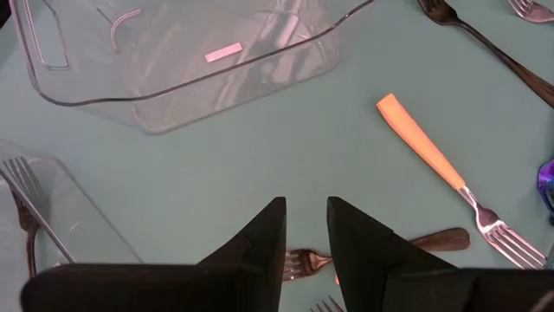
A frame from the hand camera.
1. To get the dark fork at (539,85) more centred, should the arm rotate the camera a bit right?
yes
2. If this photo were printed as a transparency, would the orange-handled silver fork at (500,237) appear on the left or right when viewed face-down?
left
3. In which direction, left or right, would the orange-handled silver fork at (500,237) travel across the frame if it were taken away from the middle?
right
